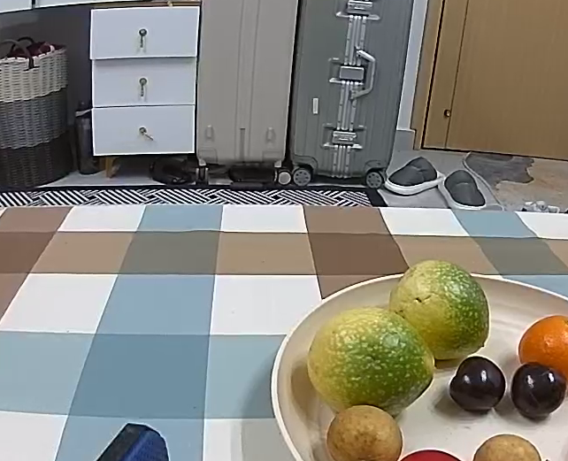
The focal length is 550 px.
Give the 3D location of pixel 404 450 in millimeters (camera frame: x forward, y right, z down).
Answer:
(240, 55, 105)

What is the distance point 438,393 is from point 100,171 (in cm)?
208.4

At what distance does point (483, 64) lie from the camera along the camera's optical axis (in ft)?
8.030

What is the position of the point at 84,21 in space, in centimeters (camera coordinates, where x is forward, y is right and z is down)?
(192.4, -80.6, -81.0)

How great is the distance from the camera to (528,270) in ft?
1.382

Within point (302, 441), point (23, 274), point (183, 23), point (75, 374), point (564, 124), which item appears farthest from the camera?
point (564, 124)

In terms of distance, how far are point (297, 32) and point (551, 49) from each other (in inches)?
55.76

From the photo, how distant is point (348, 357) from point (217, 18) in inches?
70.43

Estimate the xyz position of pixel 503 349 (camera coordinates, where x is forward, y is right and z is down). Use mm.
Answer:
(310, 134, 73)

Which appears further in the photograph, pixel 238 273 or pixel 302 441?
pixel 238 273

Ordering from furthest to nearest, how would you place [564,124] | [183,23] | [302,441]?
[564,124] > [183,23] > [302,441]

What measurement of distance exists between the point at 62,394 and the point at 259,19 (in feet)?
5.758

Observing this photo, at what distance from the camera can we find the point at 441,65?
2.449 metres

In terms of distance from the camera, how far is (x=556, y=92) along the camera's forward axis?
250.6 centimetres

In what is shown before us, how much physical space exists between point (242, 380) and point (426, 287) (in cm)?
11.4

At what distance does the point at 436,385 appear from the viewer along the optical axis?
0.281 m

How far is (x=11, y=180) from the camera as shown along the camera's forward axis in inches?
78.73

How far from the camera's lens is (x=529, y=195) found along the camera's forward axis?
2.083 meters

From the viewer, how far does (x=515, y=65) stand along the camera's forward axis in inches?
96.24

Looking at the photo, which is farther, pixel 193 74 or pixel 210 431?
pixel 193 74

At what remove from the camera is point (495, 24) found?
2.359 m

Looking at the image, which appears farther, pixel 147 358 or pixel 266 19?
pixel 266 19

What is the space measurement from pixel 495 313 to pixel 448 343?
0.242 ft
